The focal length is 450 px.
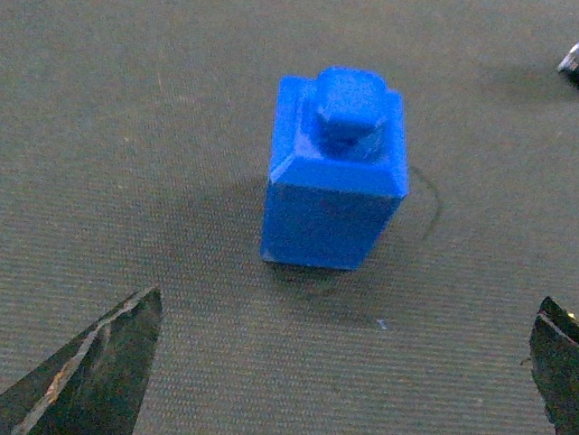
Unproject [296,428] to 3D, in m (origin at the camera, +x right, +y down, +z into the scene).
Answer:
(0.003, 0.084, 0.181)

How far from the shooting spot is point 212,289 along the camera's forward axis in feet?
0.665

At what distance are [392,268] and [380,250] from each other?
0.035 ft

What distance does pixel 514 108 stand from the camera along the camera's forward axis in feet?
0.925

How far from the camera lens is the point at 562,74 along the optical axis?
0.301 m

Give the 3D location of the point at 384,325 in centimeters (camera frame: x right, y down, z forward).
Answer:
(4.3, 4.9, 20.4)

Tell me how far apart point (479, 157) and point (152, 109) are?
18.5cm

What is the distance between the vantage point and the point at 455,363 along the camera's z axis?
0.200 meters

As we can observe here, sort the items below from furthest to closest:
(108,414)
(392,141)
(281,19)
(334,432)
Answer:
(281,19), (334,432), (392,141), (108,414)

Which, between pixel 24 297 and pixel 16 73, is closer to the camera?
pixel 24 297

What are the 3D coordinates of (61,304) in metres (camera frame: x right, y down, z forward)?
(-0.095, 0.036, 0.193)

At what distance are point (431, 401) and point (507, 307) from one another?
6.1cm

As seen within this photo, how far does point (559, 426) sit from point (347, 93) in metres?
0.104

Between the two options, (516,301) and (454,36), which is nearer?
(516,301)

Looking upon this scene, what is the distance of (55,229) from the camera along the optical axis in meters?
0.208

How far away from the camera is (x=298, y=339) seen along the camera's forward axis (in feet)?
0.646

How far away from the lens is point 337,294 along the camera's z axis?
0.683ft

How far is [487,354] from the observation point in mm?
203

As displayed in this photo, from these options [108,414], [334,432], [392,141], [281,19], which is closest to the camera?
[108,414]

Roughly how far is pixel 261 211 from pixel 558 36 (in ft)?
0.904

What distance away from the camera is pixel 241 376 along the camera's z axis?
187 mm

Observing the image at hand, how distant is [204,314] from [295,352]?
1.66 inches

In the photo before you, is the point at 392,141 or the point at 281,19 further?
the point at 281,19
